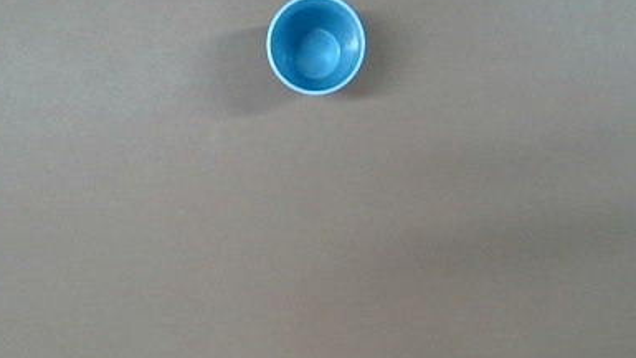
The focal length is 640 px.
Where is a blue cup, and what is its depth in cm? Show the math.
Pixel: (318, 45)
Edges: (281, 9), (351, 79)
Size in the image = √((351 − 281)² + (79 − 9)²) = 99 px
True size ≈ 8.2 cm
Depth = focal length × true size / size in the image = 640 × 8.2 / 99 = 53.0 cm
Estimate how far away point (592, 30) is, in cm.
59.7
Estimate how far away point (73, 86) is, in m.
0.61
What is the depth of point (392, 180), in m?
0.62
